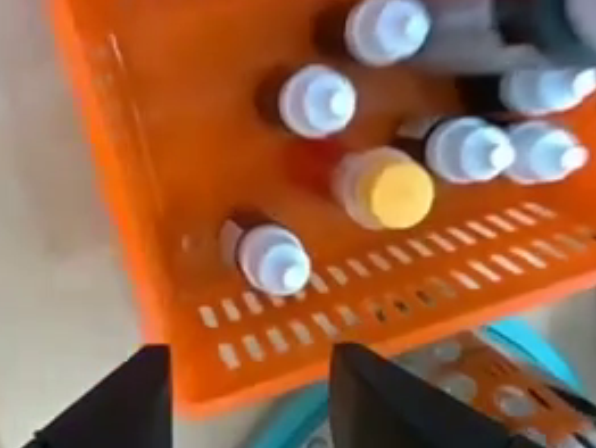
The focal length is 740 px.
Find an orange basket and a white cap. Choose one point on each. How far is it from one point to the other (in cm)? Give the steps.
Orange basket: at (187, 10), depth ~ 21.6 cm
White cap: at (390, 23), depth ~ 18.6 cm
Offset in the image plane ~ 5.3 cm
Depth offset = 21.6 - 18.6 = 3.0 cm
Distance = sqrt(offset in the image plane**2 + depth offset**2) = sqrt(5.3**2 + 3.0**2) = 6.1 cm
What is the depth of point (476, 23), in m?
0.179
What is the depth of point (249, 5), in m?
0.219
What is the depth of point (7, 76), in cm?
21.5
